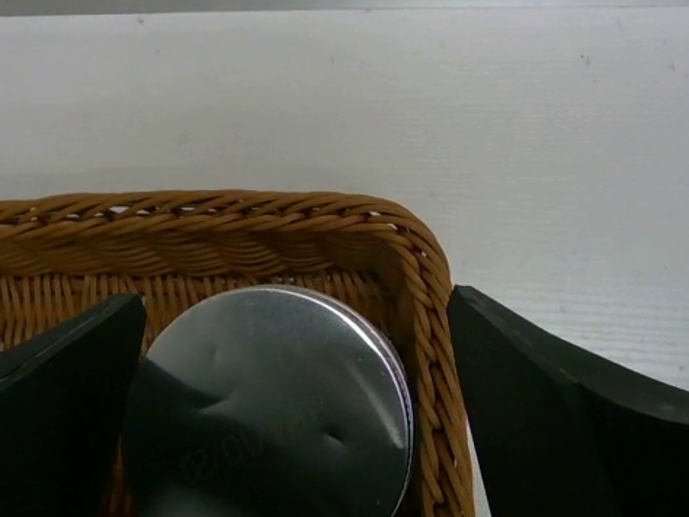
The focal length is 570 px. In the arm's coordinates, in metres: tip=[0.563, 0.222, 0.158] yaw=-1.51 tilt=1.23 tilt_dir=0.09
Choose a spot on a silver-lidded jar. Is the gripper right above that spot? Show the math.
Silver-lidded jar: at (305, 455)
Spot straight below the gripper: (328, 364)
Gap right in the picture ≈ 0.005 m (measured parallel to the ground, though from here the point appears left of the landing spot)
Gap up in the picture ≈ -0.037 m
Picture right, in the arm's axes = (cos(yaw), sin(yaw)) = (cos(-1.51), sin(-1.51)) = (0.061, -0.998)
Picture up, in the arm's axes = (-sin(yaw), cos(yaw)) = (0.998, 0.061)
Move = gap right × picture right + gap up × picture up = 0.005 × (0.061, -0.998) + (-0.037) × (0.998, 0.061) = (-0.037, -0.007) m
Goal = tip + move = (0.563, 0.222) + (-0.037, -0.007) = (0.526, 0.215) m
Distance to move = √((-0.037)² + (-0.007)²) = 0.038 m
Lined up (within 0.02 m)? 0.038 ≥ 0.02, so no
